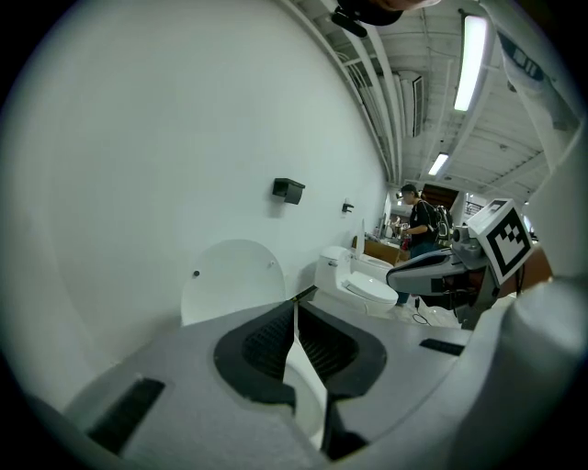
Depth check: is the surface at [338, 274] in front of the surface at [348, 139] from the camera's point of view? (yes/no) yes
When you look at this picture and think about how far things are from the camera, which would you say is nearer, the surface at [180, 282] or the surface at [314, 217]? the surface at [180, 282]
Range to the surface at [272, 261] (centimeters)? Round it. Don't use digits. forty-nine centimetres
Find the distance between the surface at [196, 244] and the camera. I need it in centimeters. Round it. Don't use digits. fifty-four centimetres
How far off is the surface at [335, 106] from whoever took this picture (centimeters)? Round it. Don't use digits. one hundred three centimetres
